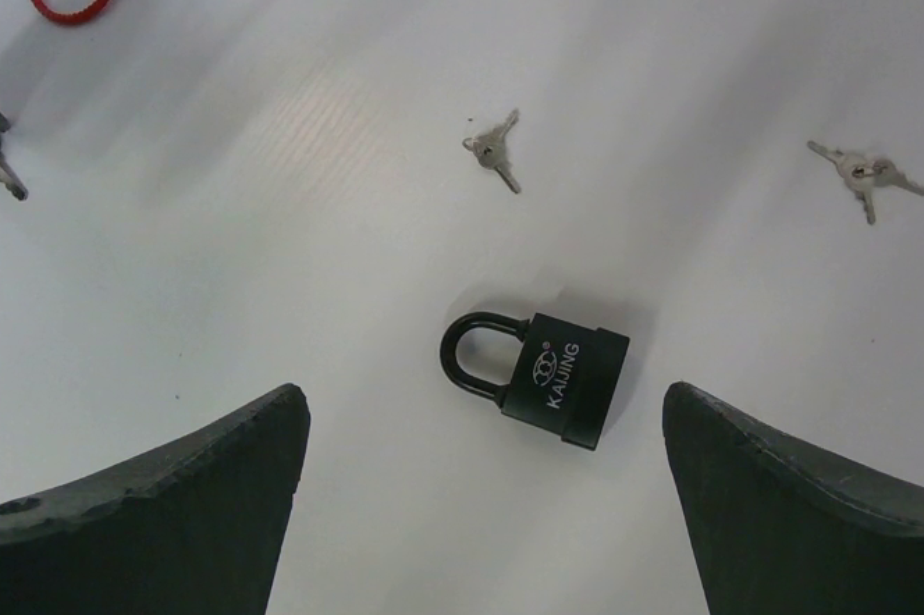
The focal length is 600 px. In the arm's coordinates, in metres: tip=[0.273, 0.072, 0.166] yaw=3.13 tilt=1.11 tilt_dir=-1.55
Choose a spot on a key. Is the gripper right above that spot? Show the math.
Key: at (486, 145)
Where the gripper would land: (509, 428)
Gap right in the picture ≈ -0.010 m
Gap up in the picture ≈ 0.156 m
Picture right, in the arm's axes = (cos(yaw), sin(yaw)) = (cos(3.13), sin(3.13)) = (-1.000, 0.012)
Picture up, in the arm's axes = (-sin(yaw), cos(yaw)) = (-0.012, -1.000)
Move = gap right * picture right + gap up * picture up = -0.010 * (-1.000, 0.012) + 0.156 * (-0.012, -1.000) = (0.008, -0.156) m
Target = tip + move = (0.273, 0.072) + (0.008, -0.156) = (0.281, -0.084) m
Length of the move = sqrt(0.008^2 + (-0.156)^2) = 0.156 m
Lined up (within 0.02 m)? 0.156 >= 0.02, so no
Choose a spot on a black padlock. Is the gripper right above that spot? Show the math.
Black padlock: at (555, 395)
Where the gripper would land: (509, 428)
Gap right in the picture ≈ 0.023 m
Gap up in the picture ≈ 0.013 m
Picture right, in the arm's axes = (cos(yaw), sin(yaw)) = (cos(3.13), sin(3.13)) = (-1.000, 0.012)
Picture up, in the arm's axes = (-sin(yaw), cos(yaw)) = (-0.012, -1.000)
Move = gap right * picture right + gap up * picture up = 0.023 * (-1.000, 0.012) + 0.013 * (-0.012, -1.000) = (-0.023, -0.013) m
Target = tip + move = (0.273, 0.072) + (-0.023, -0.013) = (0.250, 0.059) m
Length of the move = sqrt((-0.023)^2 + (-0.013)^2) = 0.026 m
Lined up (within 0.02 m)? 0.026 >= 0.02, so no
